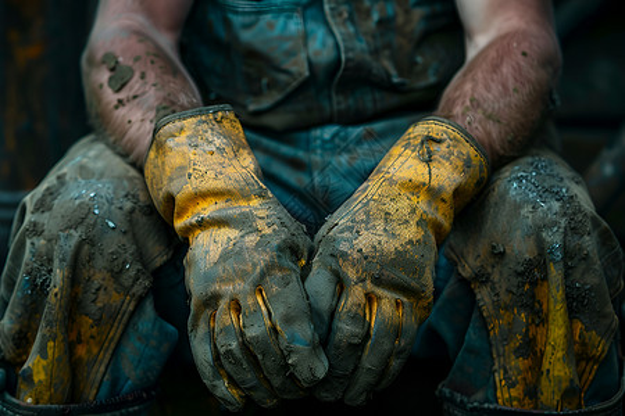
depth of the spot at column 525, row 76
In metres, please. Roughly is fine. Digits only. 1.04
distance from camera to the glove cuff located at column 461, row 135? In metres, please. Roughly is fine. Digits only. 0.98
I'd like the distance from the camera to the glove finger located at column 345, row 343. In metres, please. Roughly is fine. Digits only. 0.86
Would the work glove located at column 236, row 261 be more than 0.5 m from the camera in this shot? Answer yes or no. Yes.
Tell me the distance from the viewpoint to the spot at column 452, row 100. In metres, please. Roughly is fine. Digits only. 1.05
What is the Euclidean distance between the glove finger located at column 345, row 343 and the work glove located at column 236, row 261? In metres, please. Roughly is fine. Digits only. 0.11
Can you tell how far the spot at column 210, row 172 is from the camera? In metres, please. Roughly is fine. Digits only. 0.93
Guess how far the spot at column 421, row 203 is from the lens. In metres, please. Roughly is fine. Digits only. 0.93
